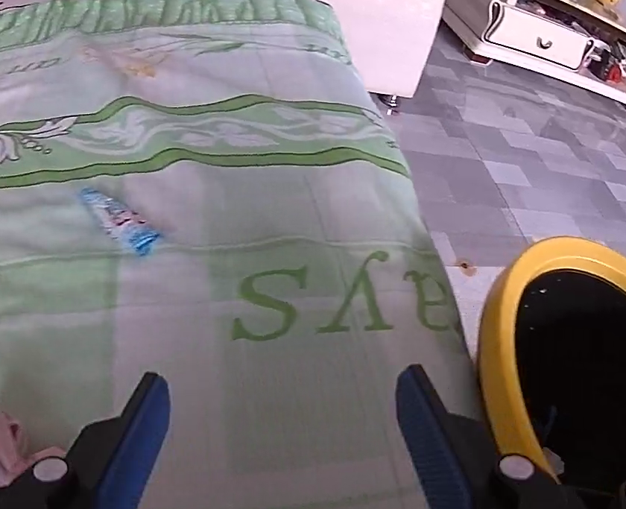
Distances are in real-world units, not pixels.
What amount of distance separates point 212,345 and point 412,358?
4.77 inches

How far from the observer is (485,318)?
28.2 centimetres

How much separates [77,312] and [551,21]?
2.166m

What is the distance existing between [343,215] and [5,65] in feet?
1.505

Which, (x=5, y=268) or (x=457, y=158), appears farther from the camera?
(x=457, y=158)

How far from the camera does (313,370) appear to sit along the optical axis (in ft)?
0.841

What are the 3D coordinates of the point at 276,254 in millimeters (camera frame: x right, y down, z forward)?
(-24, 0, 305)

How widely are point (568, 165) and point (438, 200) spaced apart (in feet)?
2.320

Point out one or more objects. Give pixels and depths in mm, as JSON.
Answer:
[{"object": "yellow-rimmed black bin", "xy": [493, 324], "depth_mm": 271}, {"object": "blue wrapper", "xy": [121, 220], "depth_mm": 304}]

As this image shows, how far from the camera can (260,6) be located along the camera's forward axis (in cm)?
57.7

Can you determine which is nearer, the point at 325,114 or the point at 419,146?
the point at 325,114

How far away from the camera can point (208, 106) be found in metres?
0.402

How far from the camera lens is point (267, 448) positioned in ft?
0.731

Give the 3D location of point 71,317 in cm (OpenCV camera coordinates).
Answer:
(-14.9, 3.9, 25.3)

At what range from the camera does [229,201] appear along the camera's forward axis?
329mm

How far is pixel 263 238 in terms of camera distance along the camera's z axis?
0.312 m

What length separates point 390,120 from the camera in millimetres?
1344

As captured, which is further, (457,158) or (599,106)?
(599,106)
